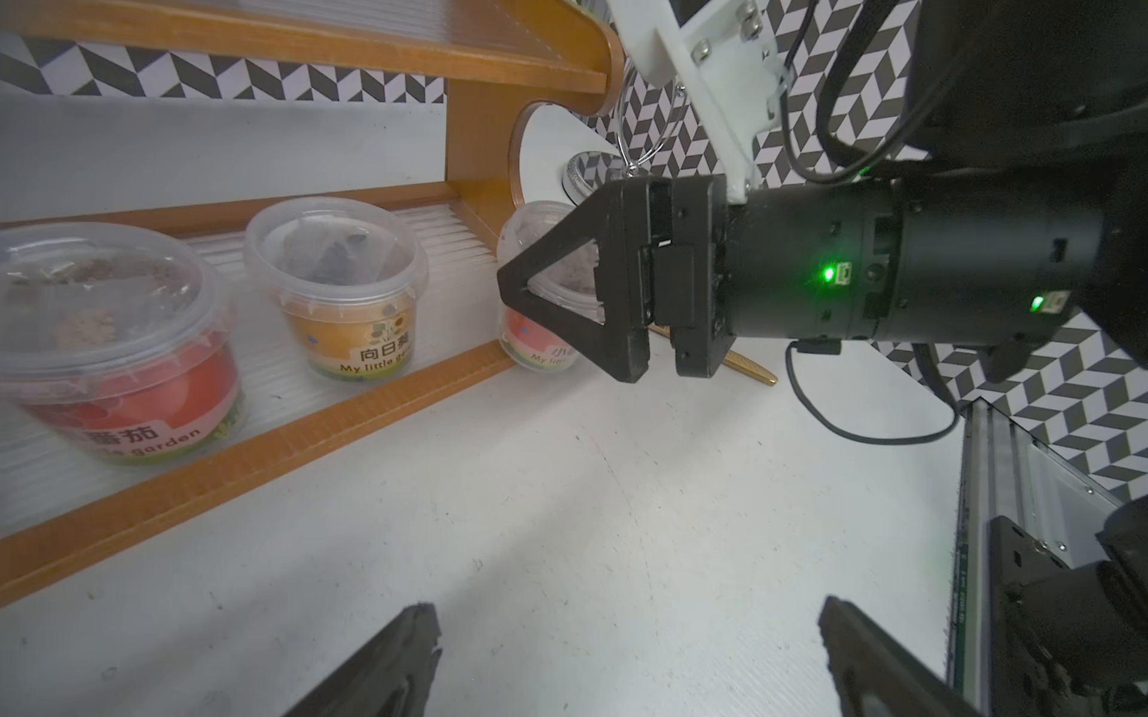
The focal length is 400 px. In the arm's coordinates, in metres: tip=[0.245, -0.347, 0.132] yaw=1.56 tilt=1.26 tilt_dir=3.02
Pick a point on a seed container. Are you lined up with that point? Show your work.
Seed container: pixel (534, 348)
Where the gripper would land, going straight down: (524, 699)
Error right in the picture ≈ -0.024 m (as if seen from straight overhead; perspective puts the point's pixel right of the landing spot)
Error up in the picture ≈ 0.161 m
Picture right, in the arm's axes = (cos(yaw), sin(yaw)) = (cos(1.56), sin(1.56)) = (0.011, 1.000)
Picture up, in the arm's axes = (-sin(yaw), cos(yaw)) = (-1.000, 0.011)
Move = error right × picture right + error up × picture up = -0.024 × (0.011, 1.000) + 0.161 × (-1.000, 0.011) = (-0.161, -0.022) m
Target = tip + move = (0.245, -0.347) + (-0.161, -0.022) = (0.084, -0.369) m
Distance to move = √((-0.161)² + (-0.022)²) = 0.162 m
Lined up (within 0.02 m)? 0.162 ≥ 0.02, so no
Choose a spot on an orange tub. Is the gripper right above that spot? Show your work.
Orange tub: pixel (353, 322)
Where the gripper would land, going straight down: (524, 699)
Error right in the picture ≈ -0.108 m
Error up in the picture ≈ 0.117 m
Picture right, in the arm's axes = (cos(yaw), sin(yaw)) = (cos(1.56), sin(1.56)) = (0.011, 1.000)
Picture up, in the arm's axes = (-sin(yaw), cos(yaw)) = (-1.000, 0.011)
Move = error right × picture right + error up × picture up = -0.108 × (0.011, 1.000) + 0.117 × (-1.000, 0.011) = (-0.118, -0.107) m
Target = tip + move = (0.245, -0.347) + (-0.118, -0.107) = (0.127, -0.454) m
Distance to move = √((-0.118)² + (-0.107)²) = 0.159 m
Lined up (within 0.02 m)? 0.159 ≥ 0.02, so no
